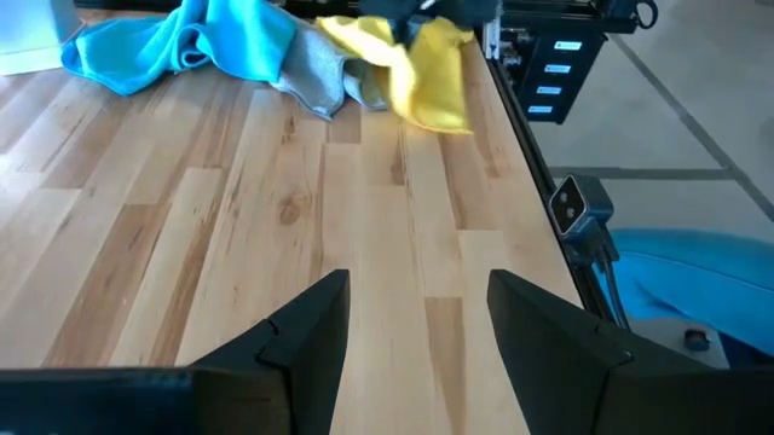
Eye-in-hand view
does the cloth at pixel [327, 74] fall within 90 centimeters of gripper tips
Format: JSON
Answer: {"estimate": true}
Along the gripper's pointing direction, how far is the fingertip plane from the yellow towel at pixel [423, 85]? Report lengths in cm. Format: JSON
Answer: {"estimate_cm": 42.0}
